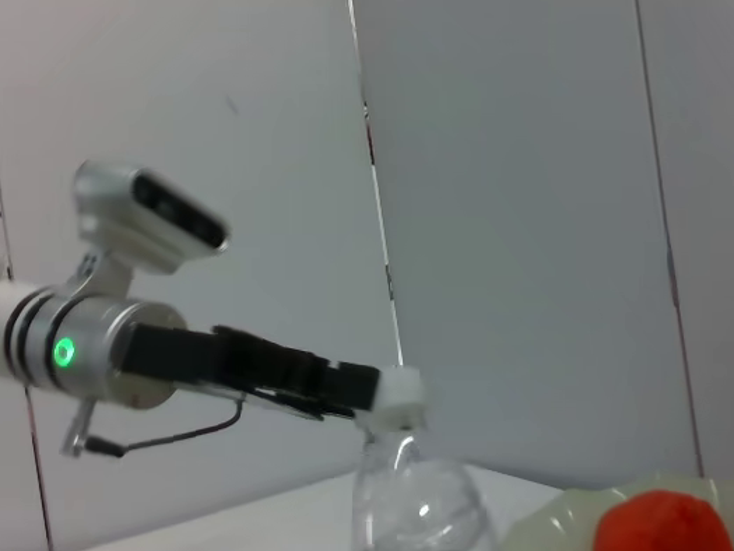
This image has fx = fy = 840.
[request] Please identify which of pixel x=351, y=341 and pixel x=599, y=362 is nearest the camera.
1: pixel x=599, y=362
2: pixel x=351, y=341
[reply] 1
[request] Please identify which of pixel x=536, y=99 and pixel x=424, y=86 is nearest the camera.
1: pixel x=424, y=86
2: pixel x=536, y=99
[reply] 2
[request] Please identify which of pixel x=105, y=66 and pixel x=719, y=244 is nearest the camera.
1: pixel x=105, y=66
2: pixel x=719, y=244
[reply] 2
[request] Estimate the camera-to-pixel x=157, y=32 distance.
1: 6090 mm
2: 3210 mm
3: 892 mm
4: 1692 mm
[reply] 3
